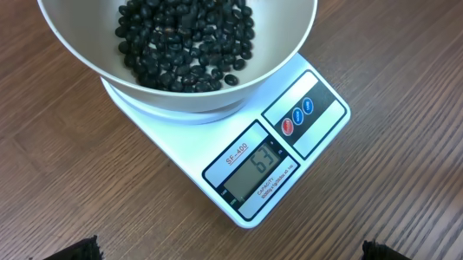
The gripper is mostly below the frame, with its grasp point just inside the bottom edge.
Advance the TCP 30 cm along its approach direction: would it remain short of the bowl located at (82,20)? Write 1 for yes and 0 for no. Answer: 0
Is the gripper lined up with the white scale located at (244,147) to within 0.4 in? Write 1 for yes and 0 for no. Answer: 0
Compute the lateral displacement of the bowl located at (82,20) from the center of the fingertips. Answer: The lateral move that lines the hand up with the bowl located at (82,20) is 0.106 m left.
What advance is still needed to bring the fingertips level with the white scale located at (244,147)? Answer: Looking down the gripper's axis, the fingertips are behind the white scale located at (244,147) by 0.144 m.
